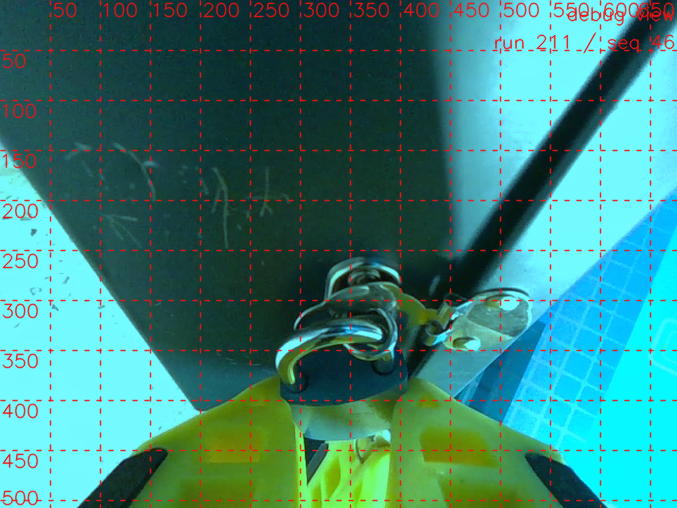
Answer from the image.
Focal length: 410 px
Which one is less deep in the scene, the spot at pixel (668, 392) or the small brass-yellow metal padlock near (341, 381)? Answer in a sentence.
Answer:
Depth-wise, of the spot at pixel (668, 392) and the small brass-yellow metal padlock near (341, 381), the nearer is the small brass-yellow metal padlock near (341, 381).
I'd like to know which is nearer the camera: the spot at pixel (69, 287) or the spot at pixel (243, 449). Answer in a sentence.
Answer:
Out of the spot at pixel (69, 287) and the spot at pixel (243, 449), closest to the camera is the spot at pixel (243, 449).
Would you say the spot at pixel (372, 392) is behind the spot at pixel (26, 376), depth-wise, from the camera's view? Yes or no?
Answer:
no
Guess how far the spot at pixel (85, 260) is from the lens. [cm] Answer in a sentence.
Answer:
The distance between the lens and the spot at pixel (85, 260) is 13.9 cm.
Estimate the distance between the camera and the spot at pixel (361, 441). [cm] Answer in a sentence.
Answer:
The distance between the lens and the spot at pixel (361, 441) is 11.0 cm.
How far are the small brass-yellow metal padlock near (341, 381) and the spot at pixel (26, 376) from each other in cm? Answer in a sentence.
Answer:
The spot at pixel (26, 376) lies at a distance from the small brass-yellow metal padlock near (341, 381) of about 12.3 cm.
